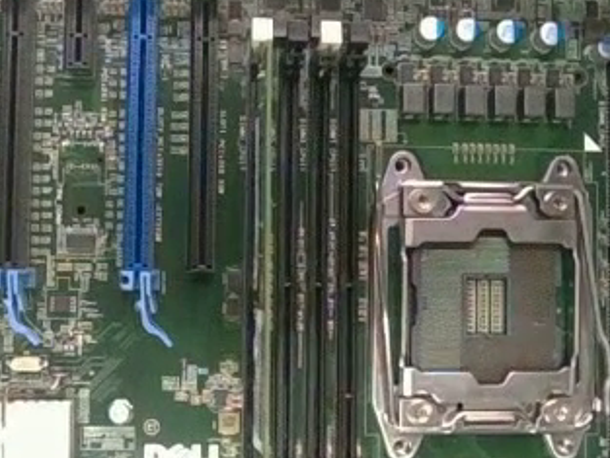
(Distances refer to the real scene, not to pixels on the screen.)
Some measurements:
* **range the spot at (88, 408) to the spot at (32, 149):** 8.8 cm
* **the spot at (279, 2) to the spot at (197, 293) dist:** 10.3 cm
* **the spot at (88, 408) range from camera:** 24.6 cm
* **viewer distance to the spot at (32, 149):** 24.8 cm
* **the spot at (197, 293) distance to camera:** 25.4 cm
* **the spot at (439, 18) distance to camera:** 26.9 cm
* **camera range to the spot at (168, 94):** 25.6 cm
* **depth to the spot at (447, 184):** 26.4 cm
